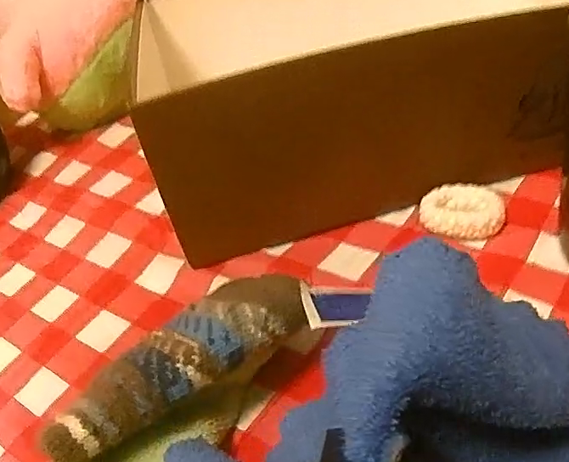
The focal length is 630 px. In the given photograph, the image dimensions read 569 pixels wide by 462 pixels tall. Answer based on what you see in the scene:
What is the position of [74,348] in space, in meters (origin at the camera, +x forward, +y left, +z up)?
(0.366, 0.129, -0.068)

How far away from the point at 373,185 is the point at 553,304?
12.9cm

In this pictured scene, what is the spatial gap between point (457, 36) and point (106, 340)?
26.5cm

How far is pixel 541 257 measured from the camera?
0.339m

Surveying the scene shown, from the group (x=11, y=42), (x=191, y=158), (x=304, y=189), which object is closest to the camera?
(x=191, y=158)

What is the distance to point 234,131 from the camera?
33.9 centimetres

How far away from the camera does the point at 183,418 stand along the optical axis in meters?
0.277

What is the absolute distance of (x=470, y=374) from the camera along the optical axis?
0.443ft

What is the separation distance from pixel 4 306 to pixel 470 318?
0.363 m

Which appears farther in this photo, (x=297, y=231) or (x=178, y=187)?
(x=297, y=231)

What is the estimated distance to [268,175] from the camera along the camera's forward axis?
0.361 meters

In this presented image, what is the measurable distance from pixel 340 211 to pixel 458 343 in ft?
0.832

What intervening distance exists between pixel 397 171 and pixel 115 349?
0.198 m

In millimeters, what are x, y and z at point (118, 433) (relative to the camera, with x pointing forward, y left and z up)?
(246, 70, -81)

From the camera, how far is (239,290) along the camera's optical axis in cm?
30.5

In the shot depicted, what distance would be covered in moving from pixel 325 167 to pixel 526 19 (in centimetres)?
14.3

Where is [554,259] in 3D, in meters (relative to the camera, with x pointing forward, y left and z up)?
(0.336, -0.152, -0.014)

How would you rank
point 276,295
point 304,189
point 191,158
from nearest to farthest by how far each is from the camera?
point 276,295
point 191,158
point 304,189

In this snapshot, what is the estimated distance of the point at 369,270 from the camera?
361mm

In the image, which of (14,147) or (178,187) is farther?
(14,147)

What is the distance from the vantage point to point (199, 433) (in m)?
0.275

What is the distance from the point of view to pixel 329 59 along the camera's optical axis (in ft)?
1.054
